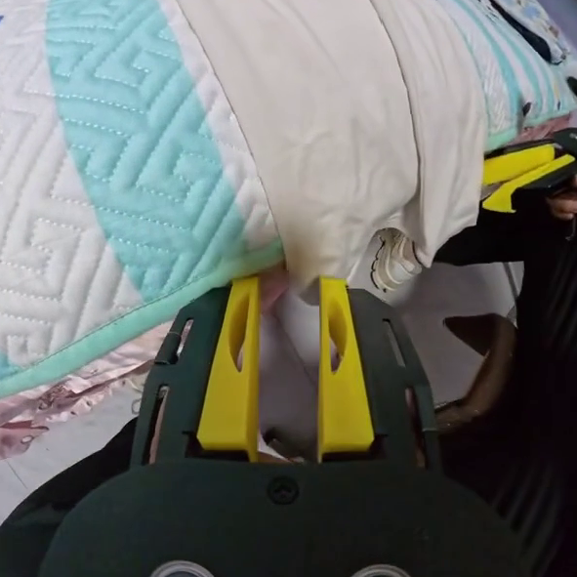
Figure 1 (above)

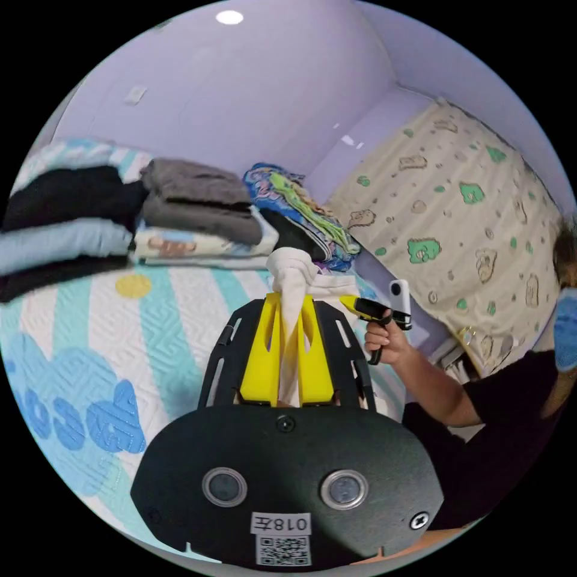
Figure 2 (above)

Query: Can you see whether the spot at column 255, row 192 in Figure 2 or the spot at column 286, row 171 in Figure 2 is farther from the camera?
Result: Comparing the spot at column 286, row 171 in Figure 2 and the spot at column 255, row 192 in Figure 2, the more distant object is the spot at column 286, row 171 in Figure 2.
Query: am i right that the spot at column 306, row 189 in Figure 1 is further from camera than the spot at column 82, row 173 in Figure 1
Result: yes
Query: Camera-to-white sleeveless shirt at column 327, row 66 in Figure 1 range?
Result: The white sleeveless shirt at column 327, row 66 in Figure 1 has a depth from the camera of 14.9 cm.
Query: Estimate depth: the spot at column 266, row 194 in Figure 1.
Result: The scene depth at the spot at column 266, row 194 in Figure 1 is 16.3 cm.
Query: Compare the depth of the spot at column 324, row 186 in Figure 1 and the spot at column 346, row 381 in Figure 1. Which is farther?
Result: Comparing how far the spot at column 324, row 186 in Figure 1 and the spot at column 346, row 381 in Figure 1 are from the camera, the farther is the spot at column 324, row 186 in Figure 1.
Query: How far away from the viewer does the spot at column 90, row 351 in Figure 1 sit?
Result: The distance between the camera and the spot at column 90, row 351 in Figure 1 comes out to 14.0 cm.
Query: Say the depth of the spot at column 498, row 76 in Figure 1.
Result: The spot at column 498, row 76 in Figure 1 lies at roughly 25.8 cm from the camera.
